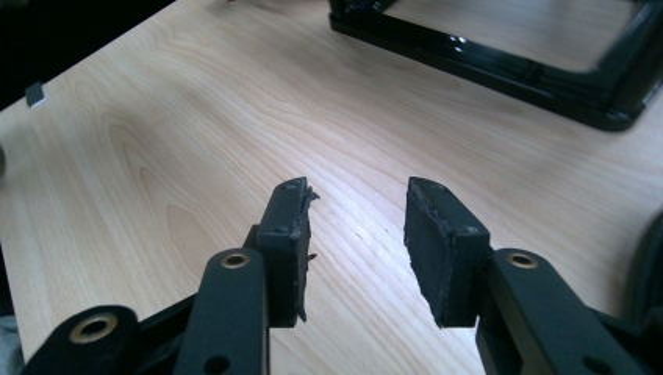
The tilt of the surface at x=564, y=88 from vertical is 89°.
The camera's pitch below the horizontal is 54°.
